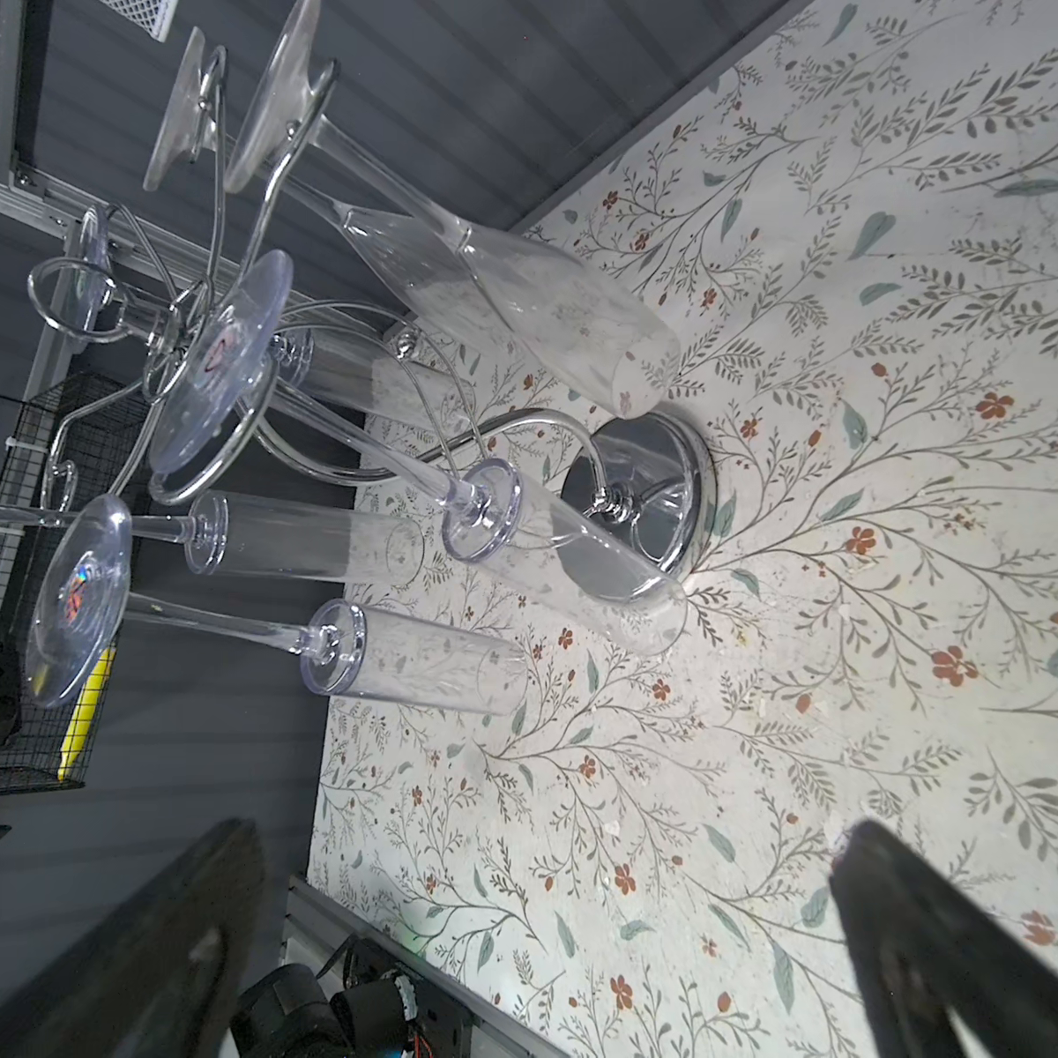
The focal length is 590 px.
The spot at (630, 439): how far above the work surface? Relative to the work surface, the height of the spot at (630, 439) is 2 centimeters.
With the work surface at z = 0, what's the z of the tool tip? The tool tip's height over the work surface is 28 centimeters.
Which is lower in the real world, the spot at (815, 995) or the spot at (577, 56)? The one that's lower is the spot at (815, 995).
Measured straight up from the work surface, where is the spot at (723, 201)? Relative to the work surface, the height of the spot at (723, 201) is 0 centimeters.
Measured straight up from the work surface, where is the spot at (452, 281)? The spot at (452, 281) is 24 centimeters above the work surface.
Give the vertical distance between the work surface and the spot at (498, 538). The spot at (498, 538) is 21 centimeters above the work surface.
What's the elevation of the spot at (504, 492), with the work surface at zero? Measured up from the work surface, the spot at (504, 492) is at 21 centimeters.
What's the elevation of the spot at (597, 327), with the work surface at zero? Measured up from the work surface, the spot at (597, 327) is at 17 centimeters.
